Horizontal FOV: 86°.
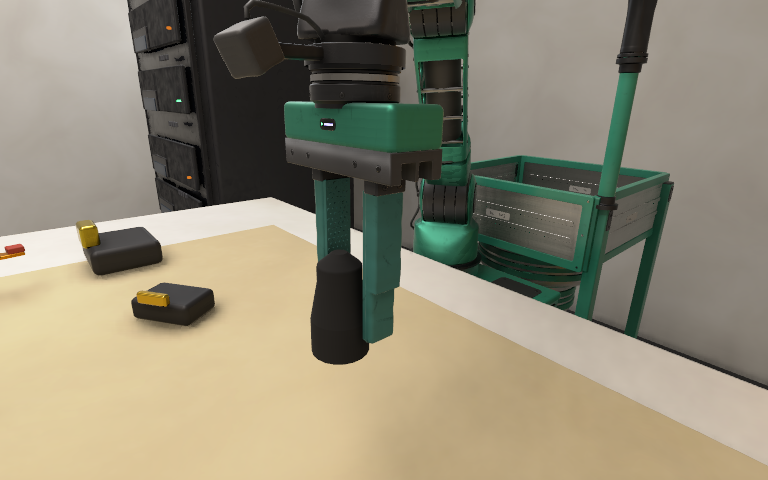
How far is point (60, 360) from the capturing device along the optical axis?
0.53 meters

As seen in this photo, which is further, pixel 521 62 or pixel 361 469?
pixel 521 62

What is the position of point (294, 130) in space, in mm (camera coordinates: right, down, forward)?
(-69, -85, 320)

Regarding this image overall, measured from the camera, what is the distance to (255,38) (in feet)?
0.70

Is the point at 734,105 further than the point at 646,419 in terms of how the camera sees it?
Yes

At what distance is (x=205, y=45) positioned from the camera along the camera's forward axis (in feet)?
4.31

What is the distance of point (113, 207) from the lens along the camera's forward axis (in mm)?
2679

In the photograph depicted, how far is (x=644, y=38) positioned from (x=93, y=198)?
2.95 metres

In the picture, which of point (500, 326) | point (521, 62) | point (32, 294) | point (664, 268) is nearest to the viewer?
point (500, 326)

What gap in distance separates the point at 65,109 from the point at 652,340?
3.40 metres

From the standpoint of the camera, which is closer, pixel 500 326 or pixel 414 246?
pixel 500 326

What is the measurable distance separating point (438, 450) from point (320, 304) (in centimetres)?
20.7

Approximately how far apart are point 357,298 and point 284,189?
1382 millimetres

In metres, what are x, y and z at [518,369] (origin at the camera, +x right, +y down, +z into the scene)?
(0.172, 0.166, 0.529)

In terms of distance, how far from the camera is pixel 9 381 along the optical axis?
49.0 cm

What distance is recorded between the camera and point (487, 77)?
2.38 m

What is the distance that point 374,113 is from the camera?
0.25 metres

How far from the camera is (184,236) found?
1029 mm

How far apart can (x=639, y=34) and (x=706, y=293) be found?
152.2cm

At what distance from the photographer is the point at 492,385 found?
19.61 inches

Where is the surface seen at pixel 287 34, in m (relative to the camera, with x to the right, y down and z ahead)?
(-0.345, -0.734, 1.477)

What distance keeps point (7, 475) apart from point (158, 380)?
0.15m

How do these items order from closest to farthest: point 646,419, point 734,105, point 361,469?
point 361,469, point 646,419, point 734,105
